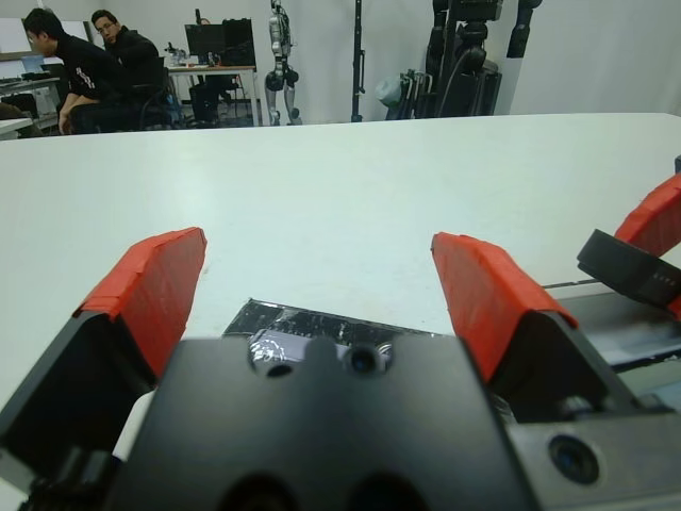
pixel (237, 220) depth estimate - 11.1 in
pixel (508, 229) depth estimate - 10.5 in
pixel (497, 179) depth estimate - 14.5 in
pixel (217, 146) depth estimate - 19.8 in
